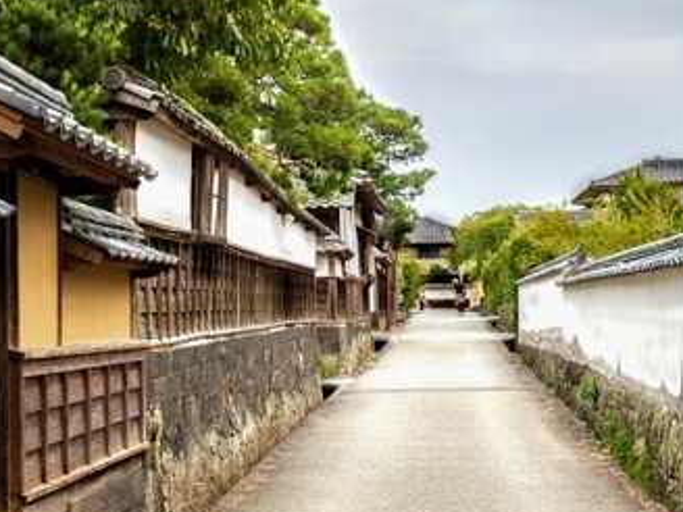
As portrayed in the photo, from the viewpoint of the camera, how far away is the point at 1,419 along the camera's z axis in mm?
7376

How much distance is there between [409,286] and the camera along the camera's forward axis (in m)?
71.7

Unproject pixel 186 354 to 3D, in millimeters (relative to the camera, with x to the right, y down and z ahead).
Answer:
(-1690, 1099, 12370)

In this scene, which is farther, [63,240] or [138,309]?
[138,309]

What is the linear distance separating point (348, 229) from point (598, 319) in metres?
18.3

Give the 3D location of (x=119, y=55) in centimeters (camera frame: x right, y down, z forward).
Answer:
(-294, -267, 1540)

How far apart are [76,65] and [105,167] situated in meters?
5.91

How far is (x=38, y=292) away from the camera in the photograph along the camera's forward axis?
794 cm

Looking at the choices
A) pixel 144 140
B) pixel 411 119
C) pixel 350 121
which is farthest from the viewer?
pixel 411 119

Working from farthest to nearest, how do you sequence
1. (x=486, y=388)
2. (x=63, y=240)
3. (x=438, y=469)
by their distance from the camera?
(x=486, y=388) → (x=438, y=469) → (x=63, y=240)

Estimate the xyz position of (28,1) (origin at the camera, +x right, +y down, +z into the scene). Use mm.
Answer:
(-3520, -2871, 13171)

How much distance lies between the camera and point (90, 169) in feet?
25.1

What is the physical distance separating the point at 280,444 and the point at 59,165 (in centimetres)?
1094

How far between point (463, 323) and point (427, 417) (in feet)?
129

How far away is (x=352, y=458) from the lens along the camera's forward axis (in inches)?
624

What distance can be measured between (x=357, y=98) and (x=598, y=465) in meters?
22.0

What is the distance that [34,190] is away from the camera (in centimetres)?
795

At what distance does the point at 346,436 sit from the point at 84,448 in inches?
397

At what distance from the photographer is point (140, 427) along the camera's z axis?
10.2m

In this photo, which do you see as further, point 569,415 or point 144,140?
point 569,415

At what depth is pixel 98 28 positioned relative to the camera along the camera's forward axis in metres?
13.2

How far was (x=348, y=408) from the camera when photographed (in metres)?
22.4

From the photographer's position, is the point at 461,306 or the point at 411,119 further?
the point at 461,306
